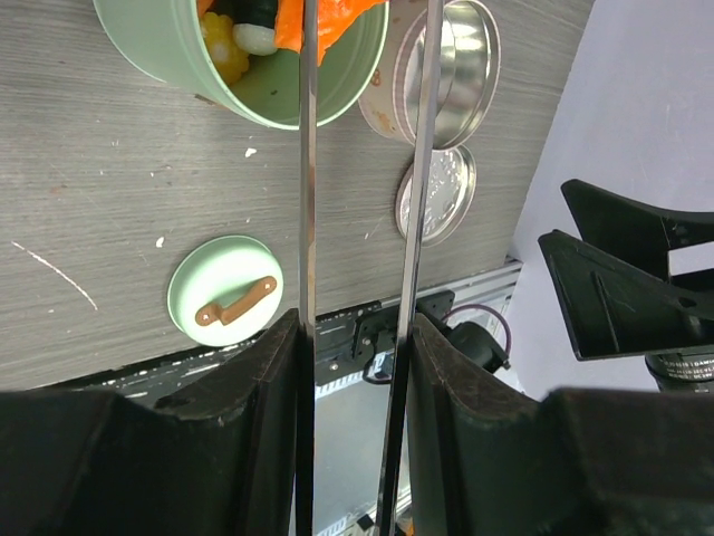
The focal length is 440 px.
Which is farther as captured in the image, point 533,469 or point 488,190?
point 488,190

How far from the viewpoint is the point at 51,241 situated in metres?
0.307

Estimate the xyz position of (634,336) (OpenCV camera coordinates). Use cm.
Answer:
(16.3, 3.9, 25.6)

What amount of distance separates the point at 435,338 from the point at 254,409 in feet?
0.172

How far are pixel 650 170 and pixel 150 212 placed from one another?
26.37 inches

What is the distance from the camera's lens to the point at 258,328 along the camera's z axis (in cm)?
44.2

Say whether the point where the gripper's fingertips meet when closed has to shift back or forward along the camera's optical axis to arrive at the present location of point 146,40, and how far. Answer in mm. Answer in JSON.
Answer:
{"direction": "forward", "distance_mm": 74}

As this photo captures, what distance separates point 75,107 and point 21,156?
0.046 m

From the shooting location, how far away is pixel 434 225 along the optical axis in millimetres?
589

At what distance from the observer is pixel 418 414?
0.109 metres

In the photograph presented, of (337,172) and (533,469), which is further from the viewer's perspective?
(337,172)

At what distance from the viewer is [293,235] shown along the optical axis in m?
0.447

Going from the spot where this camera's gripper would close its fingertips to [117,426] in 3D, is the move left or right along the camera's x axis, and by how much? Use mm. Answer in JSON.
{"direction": "left", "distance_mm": 20}

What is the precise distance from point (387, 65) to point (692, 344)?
0.303m

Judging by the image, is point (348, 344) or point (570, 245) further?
point (348, 344)

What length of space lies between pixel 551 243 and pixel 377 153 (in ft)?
0.845

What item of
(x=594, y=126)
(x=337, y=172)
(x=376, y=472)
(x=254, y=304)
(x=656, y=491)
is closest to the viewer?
(x=656, y=491)

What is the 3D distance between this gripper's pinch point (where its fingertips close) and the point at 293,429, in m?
0.040

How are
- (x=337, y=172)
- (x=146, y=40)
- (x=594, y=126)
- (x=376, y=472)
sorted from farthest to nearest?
(x=376, y=472)
(x=594, y=126)
(x=337, y=172)
(x=146, y=40)

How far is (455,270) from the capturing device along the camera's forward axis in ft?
2.251

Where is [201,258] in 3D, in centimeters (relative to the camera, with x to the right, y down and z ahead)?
(-13.5, -1.0, 37.7)

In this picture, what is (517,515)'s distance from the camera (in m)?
0.052

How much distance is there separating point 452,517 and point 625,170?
2.391 ft

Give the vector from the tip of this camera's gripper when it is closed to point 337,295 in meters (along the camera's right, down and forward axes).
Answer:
(-0.022, 0.014, 0.381)

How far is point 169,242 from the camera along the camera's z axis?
364mm

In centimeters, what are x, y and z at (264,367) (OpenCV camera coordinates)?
(-2.0, 2.1, 9.4)

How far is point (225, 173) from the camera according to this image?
370mm
